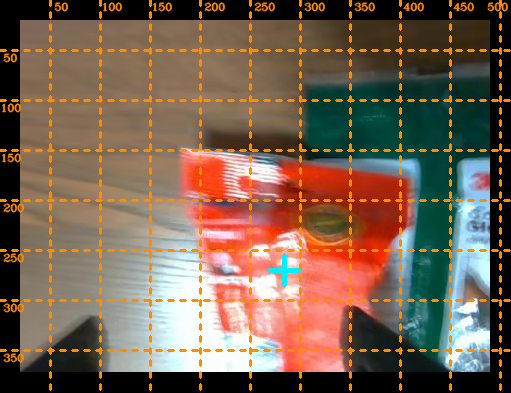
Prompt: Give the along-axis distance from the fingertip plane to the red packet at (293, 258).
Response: 6.9 centimetres

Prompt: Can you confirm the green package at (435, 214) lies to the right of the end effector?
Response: yep

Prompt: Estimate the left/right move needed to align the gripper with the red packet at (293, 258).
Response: 3.6 centimetres right

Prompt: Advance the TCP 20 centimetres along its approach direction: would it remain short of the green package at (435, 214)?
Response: nope

